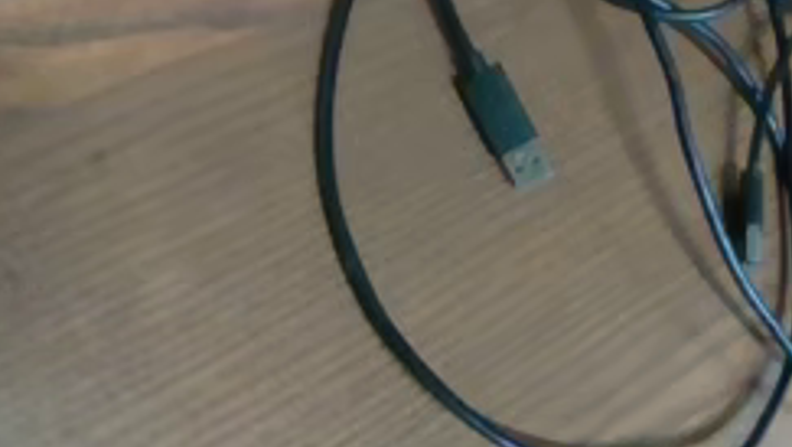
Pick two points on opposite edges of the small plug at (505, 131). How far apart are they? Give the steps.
Physical size ≈ 4.2 cm
Edge pixels: (475, 69), (533, 186)
Size in the image = √((533 − 475)² + (186 − 69)²) = 131 px
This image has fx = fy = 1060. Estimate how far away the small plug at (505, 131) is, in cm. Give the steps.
Depth = focal length × physical size / size in the image = 1060 × 4.2 / 131 = 34.0 cm
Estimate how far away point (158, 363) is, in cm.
27.3
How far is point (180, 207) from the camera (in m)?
0.285
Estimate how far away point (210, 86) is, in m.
0.298
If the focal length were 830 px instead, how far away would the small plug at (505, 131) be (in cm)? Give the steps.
Depth = focal length × physical size / size in the image = 830 × 4.2 / 131 = 26.6 cm
